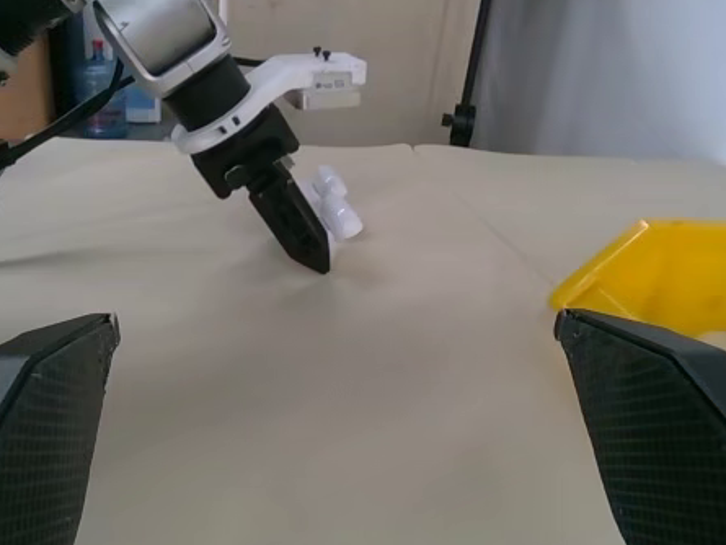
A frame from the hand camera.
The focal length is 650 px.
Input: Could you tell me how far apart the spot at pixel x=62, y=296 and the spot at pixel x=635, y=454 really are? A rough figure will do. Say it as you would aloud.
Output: thirty-eight centimetres
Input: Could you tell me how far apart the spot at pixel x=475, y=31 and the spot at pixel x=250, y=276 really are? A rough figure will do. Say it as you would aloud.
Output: sixty-nine centimetres
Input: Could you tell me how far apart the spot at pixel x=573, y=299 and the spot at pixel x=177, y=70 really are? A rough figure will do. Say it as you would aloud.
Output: twenty-five centimetres
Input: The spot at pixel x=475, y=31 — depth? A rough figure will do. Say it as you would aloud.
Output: ninety-nine centimetres
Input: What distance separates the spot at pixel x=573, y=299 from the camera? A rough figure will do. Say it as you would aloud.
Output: thirty-seven centimetres
